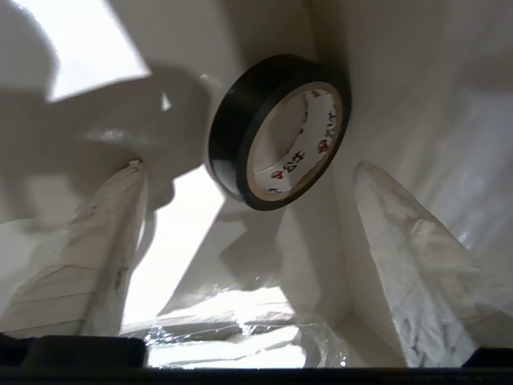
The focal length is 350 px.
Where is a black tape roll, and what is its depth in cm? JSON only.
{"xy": [286, 76], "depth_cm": 12.5}
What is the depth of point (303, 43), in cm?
14.7
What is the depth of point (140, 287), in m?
0.158
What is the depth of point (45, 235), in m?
0.119
